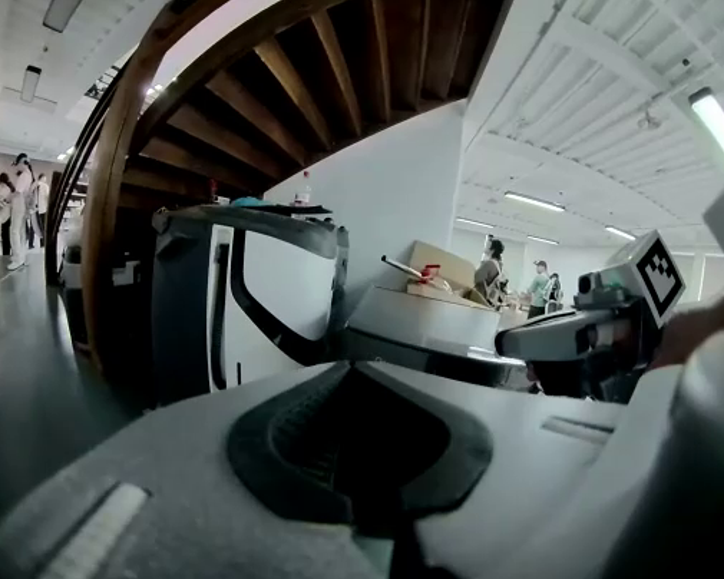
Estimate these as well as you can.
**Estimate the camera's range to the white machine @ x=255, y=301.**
Approximately 24.5 in

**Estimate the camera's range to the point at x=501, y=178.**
Approximately 126.8 in

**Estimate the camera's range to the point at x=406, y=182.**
Approximately 68.7 in

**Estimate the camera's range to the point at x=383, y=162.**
Approximately 67.1 in

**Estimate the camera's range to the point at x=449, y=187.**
Approximately 68.6 in

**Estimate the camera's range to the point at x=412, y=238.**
Approximately 73.6 in

